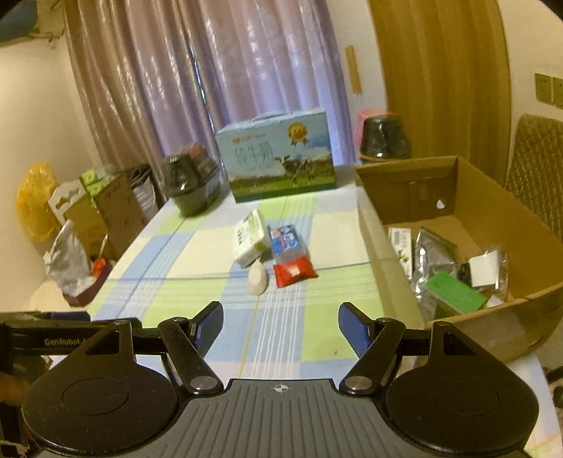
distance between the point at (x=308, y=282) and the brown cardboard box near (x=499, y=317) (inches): 11.5
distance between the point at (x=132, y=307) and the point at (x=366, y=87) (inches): 39.5
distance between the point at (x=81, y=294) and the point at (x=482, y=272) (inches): 51.7
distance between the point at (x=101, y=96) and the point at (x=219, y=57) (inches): 37.3
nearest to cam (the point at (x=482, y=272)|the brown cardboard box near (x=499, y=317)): brown cardboard box near (x=499, y=317)
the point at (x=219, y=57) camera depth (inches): 48.1
